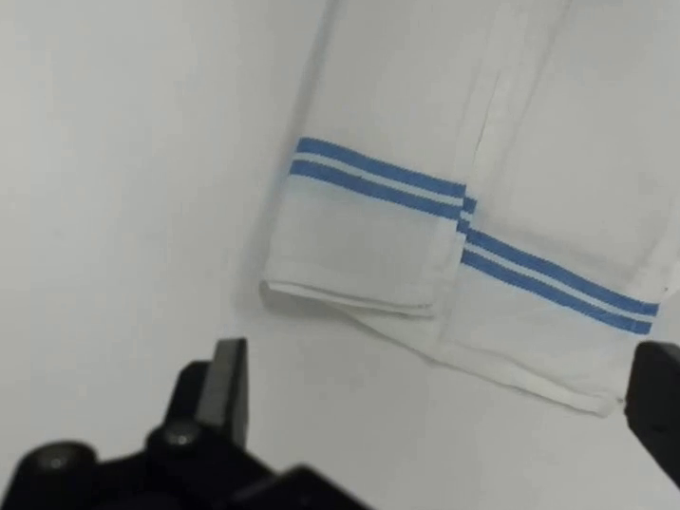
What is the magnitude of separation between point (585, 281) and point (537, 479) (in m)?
0.14

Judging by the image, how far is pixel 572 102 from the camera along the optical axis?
0.48 m

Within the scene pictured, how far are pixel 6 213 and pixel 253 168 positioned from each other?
15.5cm

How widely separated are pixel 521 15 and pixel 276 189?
0.20 m

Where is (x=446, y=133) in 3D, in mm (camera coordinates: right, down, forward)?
(70, -80, 466)

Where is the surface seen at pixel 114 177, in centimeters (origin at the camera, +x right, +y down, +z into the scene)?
(-14.1, -4.9, 43.2)

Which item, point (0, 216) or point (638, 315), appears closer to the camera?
point (0, 216)

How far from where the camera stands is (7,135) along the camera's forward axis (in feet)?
1.38

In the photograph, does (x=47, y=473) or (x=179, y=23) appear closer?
(x=47, y=473)

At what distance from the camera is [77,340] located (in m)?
0.43

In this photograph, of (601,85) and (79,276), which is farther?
(601,85)

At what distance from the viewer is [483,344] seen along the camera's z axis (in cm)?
47.4

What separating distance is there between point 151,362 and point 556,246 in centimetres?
28.1

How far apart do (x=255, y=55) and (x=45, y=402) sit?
25.7 cm

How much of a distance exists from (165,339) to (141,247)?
61 millimetres

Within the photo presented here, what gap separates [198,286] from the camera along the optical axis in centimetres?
44.2

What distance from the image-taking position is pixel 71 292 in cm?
42.9

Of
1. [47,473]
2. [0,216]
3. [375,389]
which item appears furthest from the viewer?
[375,389]

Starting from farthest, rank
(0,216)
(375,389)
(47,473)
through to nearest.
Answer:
(375,389)
(0,216)
(47,473)

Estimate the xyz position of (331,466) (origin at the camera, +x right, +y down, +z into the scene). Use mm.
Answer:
(-6, 142, 460)

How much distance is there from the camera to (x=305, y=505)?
9.0 centimetres

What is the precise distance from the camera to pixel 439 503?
473 mm

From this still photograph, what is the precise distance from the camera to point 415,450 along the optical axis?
1.541ft
